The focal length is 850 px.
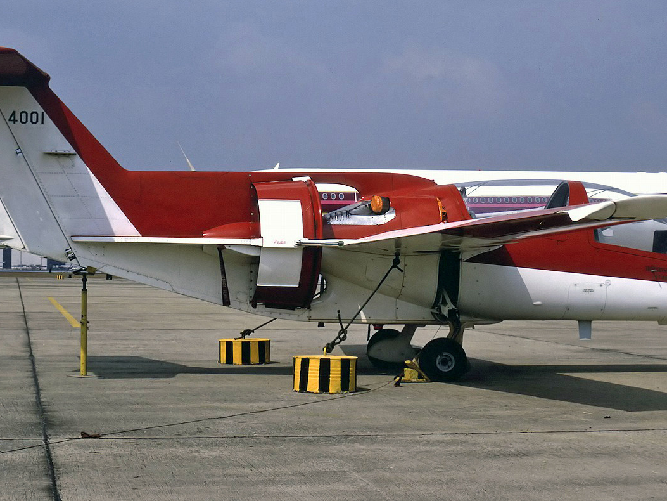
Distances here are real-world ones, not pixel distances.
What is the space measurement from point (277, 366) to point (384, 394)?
132 inches

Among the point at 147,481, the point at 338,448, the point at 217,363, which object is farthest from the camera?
the point at 217,363

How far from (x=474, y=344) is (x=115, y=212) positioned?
8.59 metres

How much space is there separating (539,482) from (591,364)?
338 inches

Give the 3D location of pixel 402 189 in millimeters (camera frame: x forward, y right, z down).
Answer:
(13281, 1088, -962)

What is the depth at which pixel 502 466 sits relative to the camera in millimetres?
7189

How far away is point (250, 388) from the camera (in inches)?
455

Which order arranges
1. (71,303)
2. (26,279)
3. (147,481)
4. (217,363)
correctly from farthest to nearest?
(26,279)
(71,303)
(217,363)
(147,481)

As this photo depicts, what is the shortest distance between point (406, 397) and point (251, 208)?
11.9ft

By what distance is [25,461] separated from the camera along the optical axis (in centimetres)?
721

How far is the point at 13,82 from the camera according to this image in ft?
38.7

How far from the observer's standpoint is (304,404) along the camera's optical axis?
33.6 ft

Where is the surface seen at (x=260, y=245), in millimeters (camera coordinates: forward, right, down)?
(11689, -1008, -66)

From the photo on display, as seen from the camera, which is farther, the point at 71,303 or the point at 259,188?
the point at 71,303

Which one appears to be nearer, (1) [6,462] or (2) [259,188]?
(1) [6,462]

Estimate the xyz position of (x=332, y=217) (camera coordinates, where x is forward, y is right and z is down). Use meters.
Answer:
(12.32, -0.01, -0.48)

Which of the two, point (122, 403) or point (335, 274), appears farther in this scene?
point (335, 274)

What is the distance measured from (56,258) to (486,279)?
20.4ft

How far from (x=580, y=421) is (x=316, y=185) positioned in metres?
5.62

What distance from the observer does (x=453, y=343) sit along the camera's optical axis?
1226 centimetres

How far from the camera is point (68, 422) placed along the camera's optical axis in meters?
8.95

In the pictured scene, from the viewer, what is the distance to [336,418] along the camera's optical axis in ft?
30.7

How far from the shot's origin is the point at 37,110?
39.4 feet
